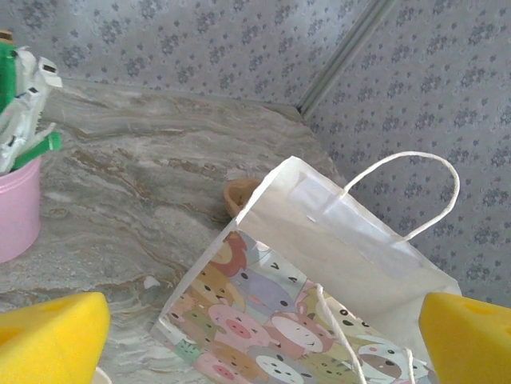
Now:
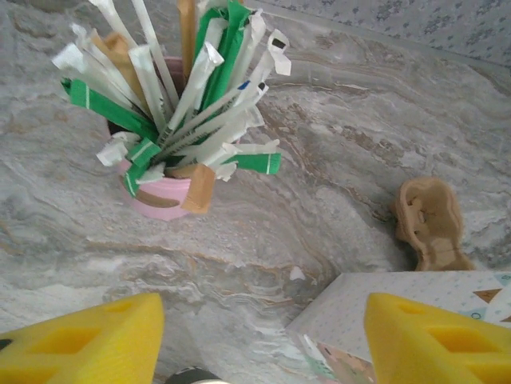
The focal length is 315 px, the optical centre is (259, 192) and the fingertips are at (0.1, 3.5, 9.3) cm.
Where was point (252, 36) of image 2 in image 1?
[24, 64]
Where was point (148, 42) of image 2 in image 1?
out of view
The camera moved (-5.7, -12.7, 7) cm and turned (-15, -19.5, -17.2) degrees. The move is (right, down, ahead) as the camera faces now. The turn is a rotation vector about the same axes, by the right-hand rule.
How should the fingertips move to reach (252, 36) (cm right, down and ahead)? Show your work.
In image 1: (24, 64)
Lens distortion: small
Without the rotation = (24, 64) rotated by (15, 19.5, 17.2) degrees = (193, -66)
Disparity in y = -66 - 36 = -102 px
Pixels from centre = -66 - 192 = -258 px
Depth = (focal length × move down - pixels from centre × move ahead) / disparity = (315 × (-12.7) - (-258) × 7) / (-102) = (-4000.5 - (-1806)) / (-102) = -2194.5 / (-102) = 21.5 cm
Right of the camera = (x - centre x) × depth / focal length = (252 - 259) × 21.5 / 315 = -0.5 cm
Down from the camera = (y - centre y) × depth / focal length = (36 - 192) × 21.5 / 315 = -10.6 cm
From the fingertips = (right, down, depth) - fingertips = (-0.5, -10.6, 21.5) - (0.1, 3.5, 9.3) = (-0.6, -14.1, 12.2) cm
Between the fingers? no
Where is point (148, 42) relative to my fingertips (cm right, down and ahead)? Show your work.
In image 1: out of view, so can't triangulate
Estimated depth ≈ 22.8 cm
Right of the camera ≈ -8.1 cm
Down from the camera ≈ -11.0 cm
From the fingertips = (right, down, depth) - fingertips = (-8.1, -11.0, 22.8) - (0.1, 3.5, 9.3) = (-8.2, -14.5, 13.5) cm
Between the fingers? no
